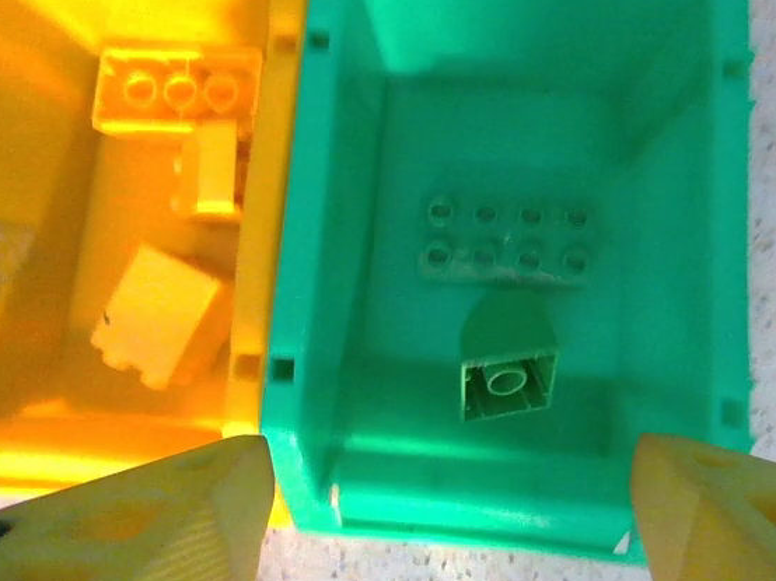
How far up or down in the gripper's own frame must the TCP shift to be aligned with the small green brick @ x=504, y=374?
down: 0.05 m
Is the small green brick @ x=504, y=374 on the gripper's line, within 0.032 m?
nope
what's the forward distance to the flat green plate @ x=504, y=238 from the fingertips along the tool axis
0.12 m
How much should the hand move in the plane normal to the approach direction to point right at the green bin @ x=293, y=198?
left: 0.04 m and up: 0.02 m
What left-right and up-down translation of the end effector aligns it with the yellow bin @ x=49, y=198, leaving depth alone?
left: 0.15 m and up: 0.00 m
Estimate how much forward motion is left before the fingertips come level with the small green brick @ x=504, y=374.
0.09 m
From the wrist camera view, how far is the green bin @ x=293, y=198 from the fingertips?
0.08 m
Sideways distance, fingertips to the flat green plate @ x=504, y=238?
right: 0.02 m
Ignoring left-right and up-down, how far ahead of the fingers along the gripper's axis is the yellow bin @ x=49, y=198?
0.13 m
